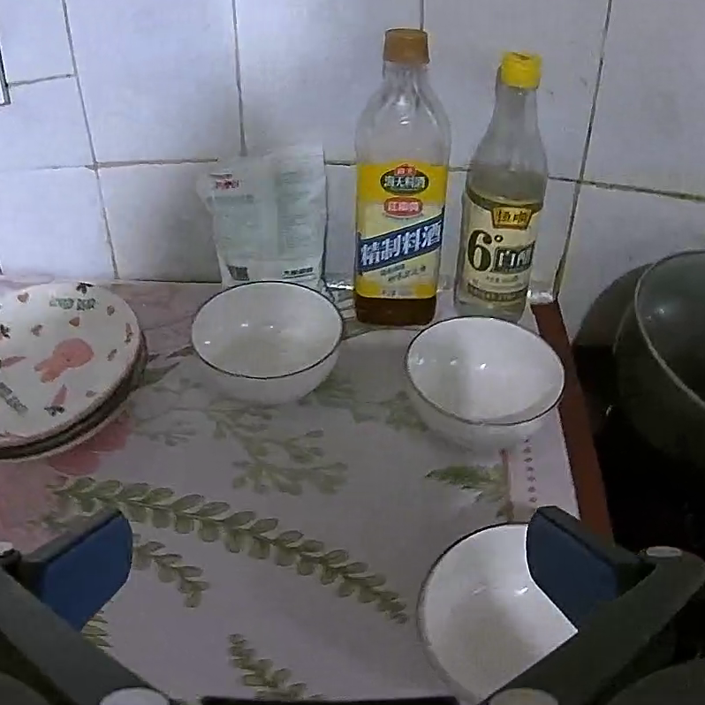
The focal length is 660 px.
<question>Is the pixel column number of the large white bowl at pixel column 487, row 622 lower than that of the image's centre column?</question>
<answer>No</answer>
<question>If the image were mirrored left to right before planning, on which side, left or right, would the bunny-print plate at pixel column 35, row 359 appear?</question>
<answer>Right</answer>
